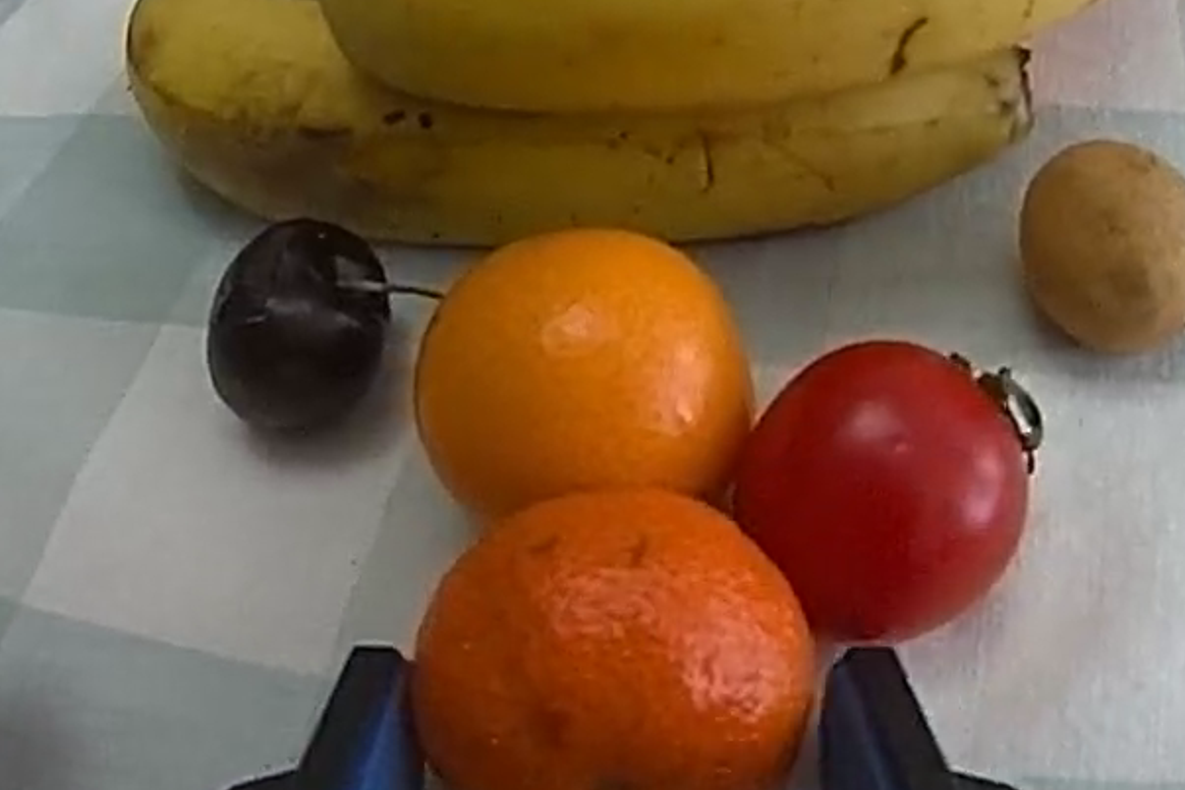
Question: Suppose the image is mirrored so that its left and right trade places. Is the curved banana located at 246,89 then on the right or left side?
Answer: Right.

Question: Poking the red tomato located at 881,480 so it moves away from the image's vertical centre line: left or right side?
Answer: Left.

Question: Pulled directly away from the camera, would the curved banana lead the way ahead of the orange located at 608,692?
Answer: Yes.

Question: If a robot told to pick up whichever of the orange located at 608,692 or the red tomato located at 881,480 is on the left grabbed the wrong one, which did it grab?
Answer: The red tomato.

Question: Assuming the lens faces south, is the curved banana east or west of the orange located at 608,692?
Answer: East.

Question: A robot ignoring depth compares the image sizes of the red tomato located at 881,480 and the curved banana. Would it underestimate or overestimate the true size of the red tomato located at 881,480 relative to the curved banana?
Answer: Overestimate.

